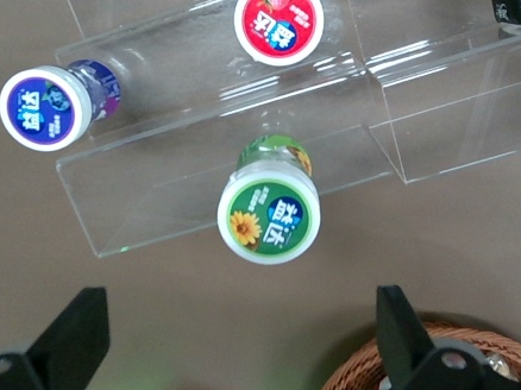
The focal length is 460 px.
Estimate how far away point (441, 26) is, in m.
0.438
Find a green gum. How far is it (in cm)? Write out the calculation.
Pixel: (270, 211)
Endpoints: (219, 199), (319, 199)
Size in the image = 319 − 219 = 100 px
True size ≈ 5.2 cm
Depth = focal length × true size ÷ size in the image = 460 × 5.2 ÷ 100 = 23.9 cm
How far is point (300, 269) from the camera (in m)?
0.506
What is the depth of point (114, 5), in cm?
44.4
